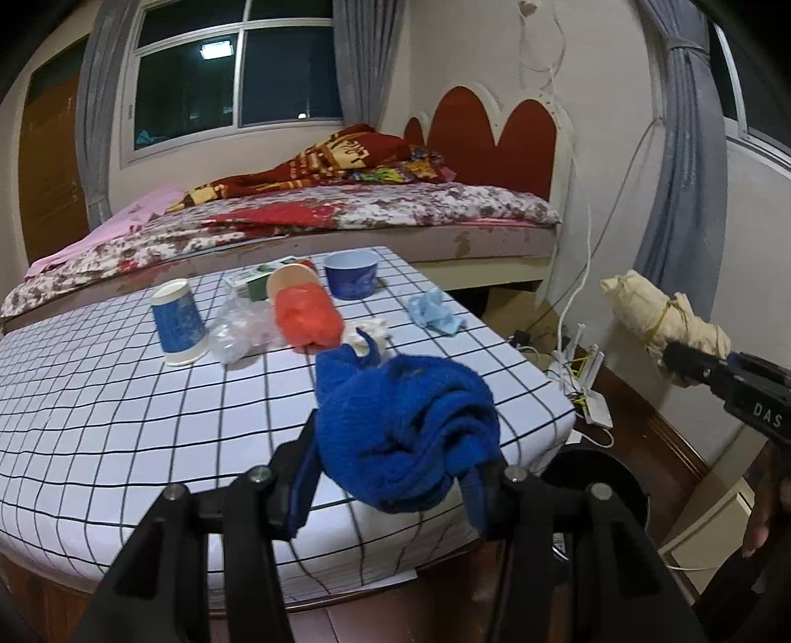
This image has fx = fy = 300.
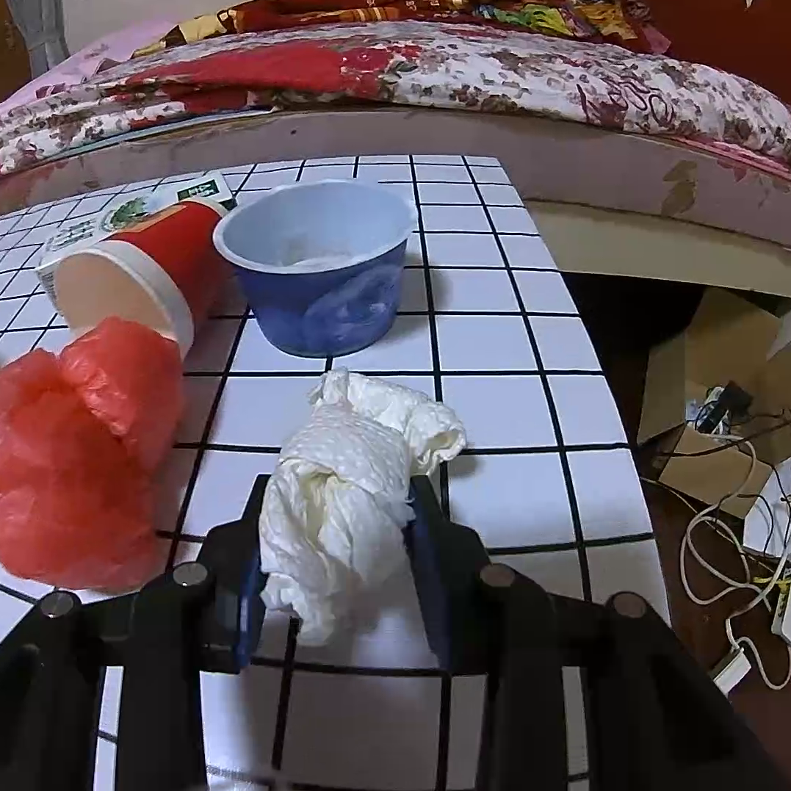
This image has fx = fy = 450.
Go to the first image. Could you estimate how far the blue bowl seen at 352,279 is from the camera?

39.6cm

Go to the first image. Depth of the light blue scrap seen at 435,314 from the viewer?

32.3cm

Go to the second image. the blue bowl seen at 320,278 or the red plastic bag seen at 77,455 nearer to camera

The red plastic bag

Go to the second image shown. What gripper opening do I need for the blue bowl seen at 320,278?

7.7cm

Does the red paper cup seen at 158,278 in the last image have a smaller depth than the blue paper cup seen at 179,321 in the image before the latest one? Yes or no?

Yes

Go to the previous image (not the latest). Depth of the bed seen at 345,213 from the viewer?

65.6cm

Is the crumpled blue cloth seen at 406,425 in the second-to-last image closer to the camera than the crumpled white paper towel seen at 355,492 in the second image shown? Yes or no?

Yes

